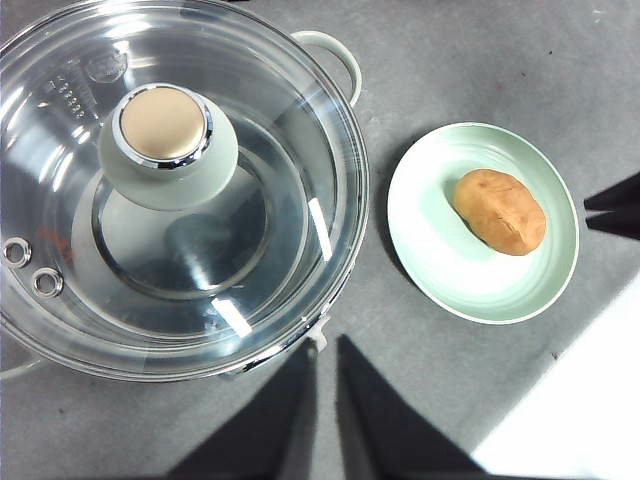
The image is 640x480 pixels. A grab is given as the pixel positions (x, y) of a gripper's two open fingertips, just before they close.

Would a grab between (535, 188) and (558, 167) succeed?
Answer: Yes

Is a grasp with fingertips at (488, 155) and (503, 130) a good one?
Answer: Yes

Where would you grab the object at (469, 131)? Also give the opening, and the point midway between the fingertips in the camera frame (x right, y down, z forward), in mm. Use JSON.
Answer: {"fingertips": [[377, 152], [429, 190]], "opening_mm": 65, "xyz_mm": [72, -69, 461]}

